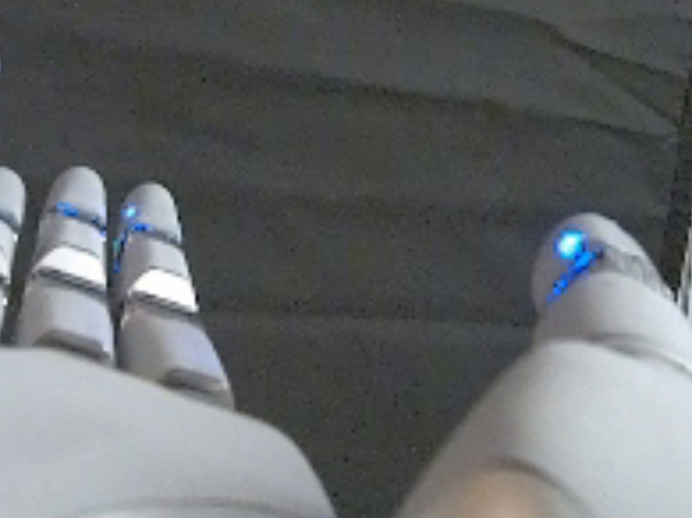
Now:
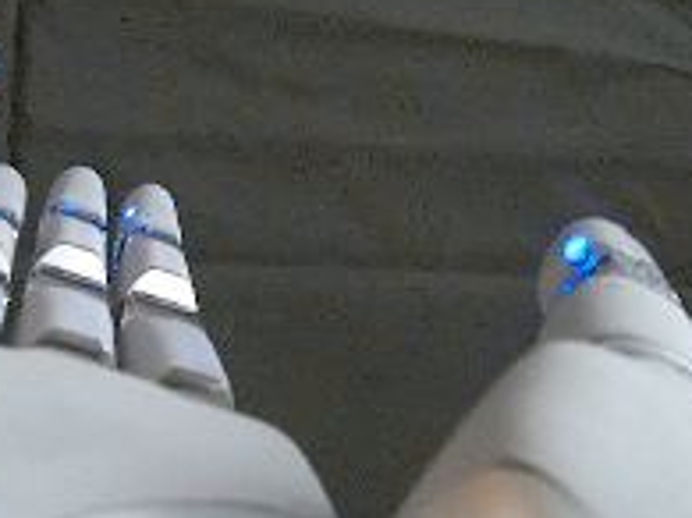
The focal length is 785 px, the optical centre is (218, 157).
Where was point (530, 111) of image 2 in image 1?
[464, 163]
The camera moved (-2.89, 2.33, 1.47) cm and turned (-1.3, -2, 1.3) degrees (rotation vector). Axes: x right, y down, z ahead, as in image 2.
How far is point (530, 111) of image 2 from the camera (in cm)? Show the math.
Same point in image 1: (464, 163)
Lens distortion: small
Corrected for the turn = (464, 163) rotated by (1.3, 2, -1.3) degrees = (494, 139)
Shift in x = 494 − 530 = -36 px
Pixels from centre = 494 − 218 = 276 px
Depth = (focal length × move right − pixels from centre × move ahead) / shift = (785 × (-2.89) − 276 × 1.47) / (-36) = (-2268.65 − 405.72) / (-36) = -2674.37 / (-36) = 74.3 cm
